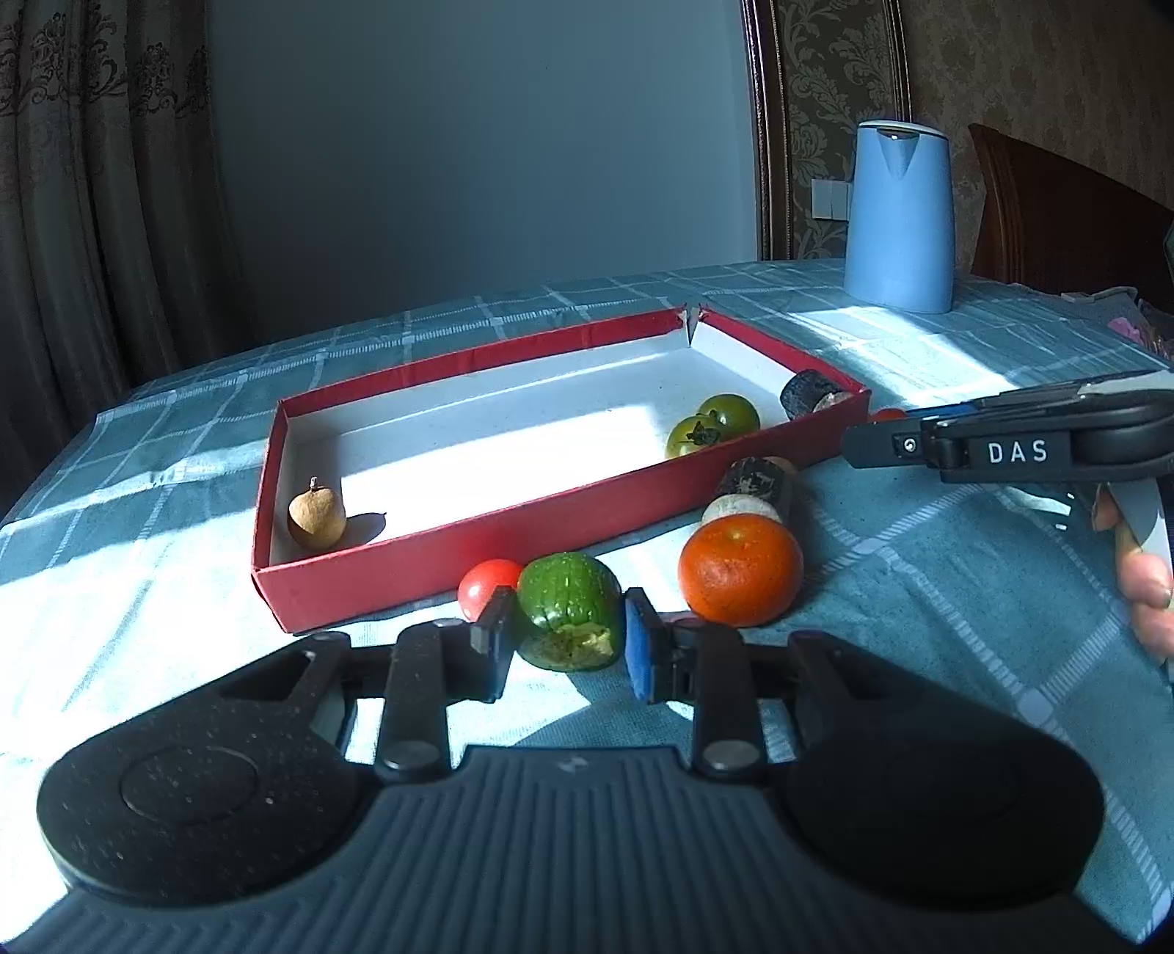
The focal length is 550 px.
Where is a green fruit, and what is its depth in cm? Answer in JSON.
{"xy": [567, 606], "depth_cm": 13.8}
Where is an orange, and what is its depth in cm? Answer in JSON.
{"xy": [738, 569], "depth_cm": 17.1}
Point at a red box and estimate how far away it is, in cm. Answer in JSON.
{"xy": [470, 547], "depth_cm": 20.1}
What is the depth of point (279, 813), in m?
0.045
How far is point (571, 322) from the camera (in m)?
0.524
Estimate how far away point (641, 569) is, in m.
0.214
